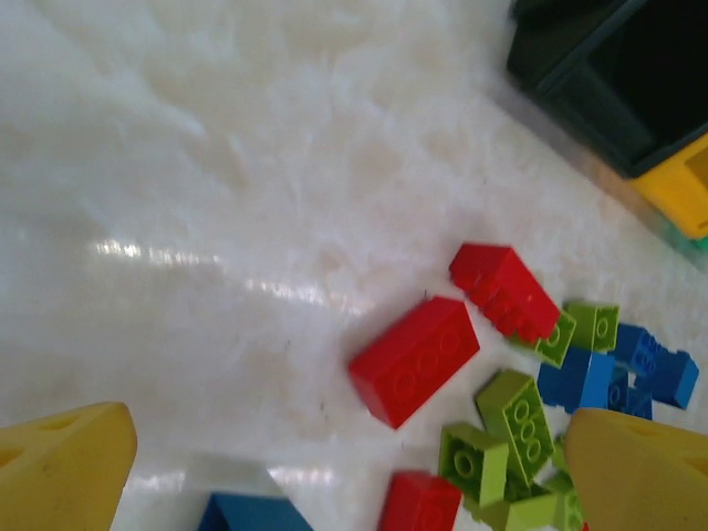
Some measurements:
Relative to the blue lego at (573,386), is the gripper positioned on the left or the right in this image?
[1] left
[2] right
[1]
In the camera view, which horizontal direction from the gripper is the blue brick at (229,511) in?
[1] left
[2] right
[1]
to line up with the red lego at (399,371), should the gripper go left or right?
[1] left
[2] right
[2]
Would a 5.9 centimeters advance along the gripper axis move the fingertips beyond the level of the blue lego at (573,386)?
[1] No
[2] Yes
[1]
